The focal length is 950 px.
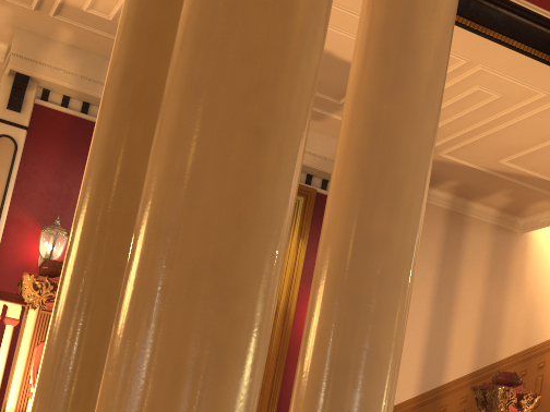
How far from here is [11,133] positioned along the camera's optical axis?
10.9 meters

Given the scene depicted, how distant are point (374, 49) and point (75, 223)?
1.22 m

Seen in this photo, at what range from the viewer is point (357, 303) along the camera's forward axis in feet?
10.2

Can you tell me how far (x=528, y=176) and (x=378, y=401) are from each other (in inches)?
381

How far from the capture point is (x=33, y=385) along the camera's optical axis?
6.67 meters

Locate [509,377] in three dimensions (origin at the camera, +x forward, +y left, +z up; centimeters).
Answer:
(864, -222, -160)

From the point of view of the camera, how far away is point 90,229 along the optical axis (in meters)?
2.86

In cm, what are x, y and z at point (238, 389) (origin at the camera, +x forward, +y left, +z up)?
(201, 7, -39)

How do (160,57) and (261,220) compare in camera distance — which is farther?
(160,57)

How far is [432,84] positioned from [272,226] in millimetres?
1453

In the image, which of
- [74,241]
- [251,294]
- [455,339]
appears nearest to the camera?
[251,294]

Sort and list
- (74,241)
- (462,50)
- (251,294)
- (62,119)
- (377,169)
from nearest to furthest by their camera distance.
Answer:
1. (251,294)
2. (74,241)
3. (377,169)
4. (462,50)
5. (62,119)

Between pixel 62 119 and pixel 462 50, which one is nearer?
pixel 462 50

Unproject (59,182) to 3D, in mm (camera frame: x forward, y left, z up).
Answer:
(11071, 2425, 241)

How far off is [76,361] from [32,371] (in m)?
4.43

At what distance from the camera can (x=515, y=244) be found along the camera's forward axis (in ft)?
45.3

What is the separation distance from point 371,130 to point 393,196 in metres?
0.25

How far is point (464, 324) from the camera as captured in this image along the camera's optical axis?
518 inches

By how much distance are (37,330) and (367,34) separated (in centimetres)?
442

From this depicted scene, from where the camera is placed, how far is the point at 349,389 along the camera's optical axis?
3022 mm

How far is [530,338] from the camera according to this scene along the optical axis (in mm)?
13584

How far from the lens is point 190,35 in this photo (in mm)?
2231

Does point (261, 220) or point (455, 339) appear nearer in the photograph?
point (261, 220)
